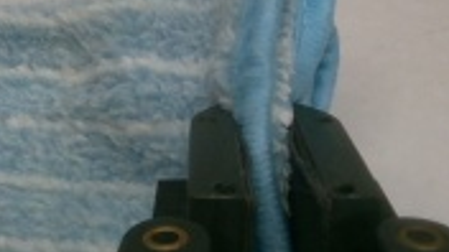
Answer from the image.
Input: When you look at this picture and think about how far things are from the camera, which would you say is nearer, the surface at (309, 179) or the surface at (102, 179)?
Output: The surface at (309, 179) is closer to the camera.
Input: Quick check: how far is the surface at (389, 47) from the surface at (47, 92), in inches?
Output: Roughly 4.3 in.
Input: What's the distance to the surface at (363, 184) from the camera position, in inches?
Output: I'd estimate 3.0 in.
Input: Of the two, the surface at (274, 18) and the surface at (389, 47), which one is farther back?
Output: The surface at (389, 47) is the more distant one.
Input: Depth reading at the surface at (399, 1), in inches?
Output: Close to 7.5 in.
